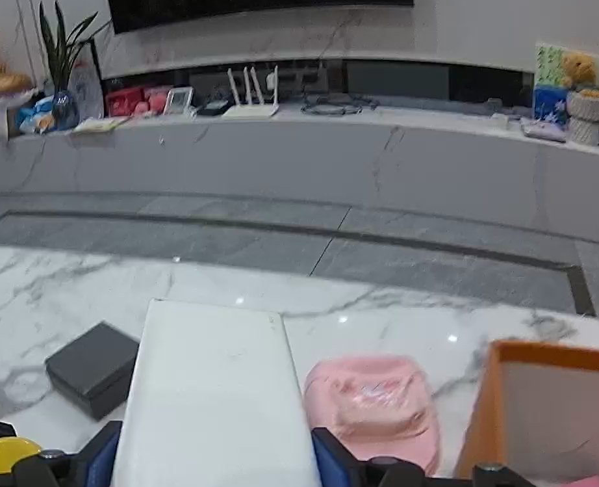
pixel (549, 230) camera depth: 1.4m
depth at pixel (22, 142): 2.0m
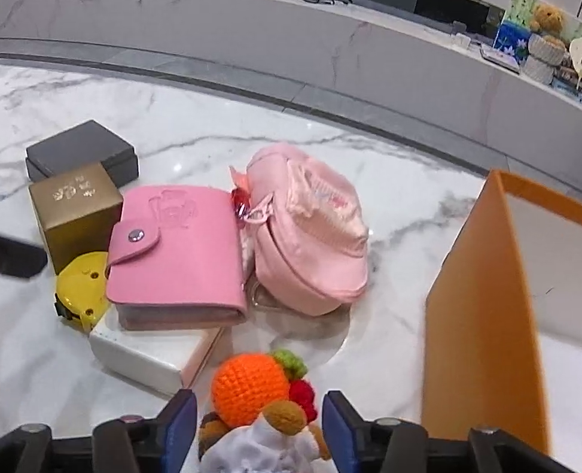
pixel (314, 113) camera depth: 1.4m
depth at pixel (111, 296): 0.2m
